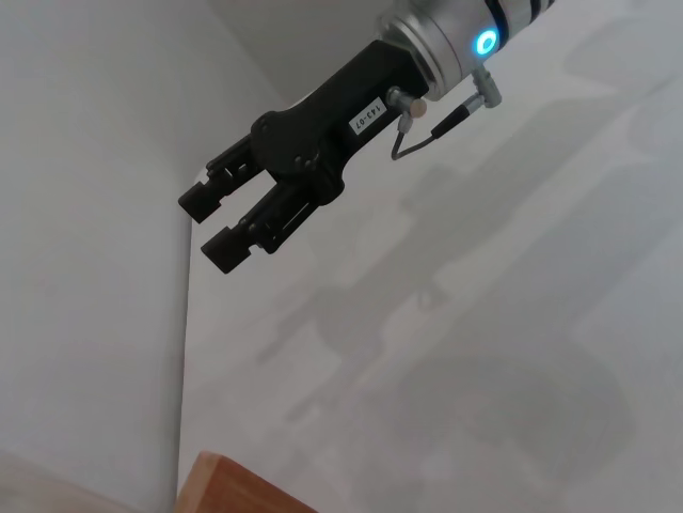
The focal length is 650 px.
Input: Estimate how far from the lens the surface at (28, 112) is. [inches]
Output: approx. 20.3 inches
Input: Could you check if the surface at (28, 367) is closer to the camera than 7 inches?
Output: no
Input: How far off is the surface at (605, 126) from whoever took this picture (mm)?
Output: approx. 407 millimetres
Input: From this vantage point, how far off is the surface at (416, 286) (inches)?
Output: approx. 16.7 inches
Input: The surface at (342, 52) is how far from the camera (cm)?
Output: approx. 91.1 centimetres
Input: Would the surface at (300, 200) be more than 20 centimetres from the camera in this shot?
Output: yes
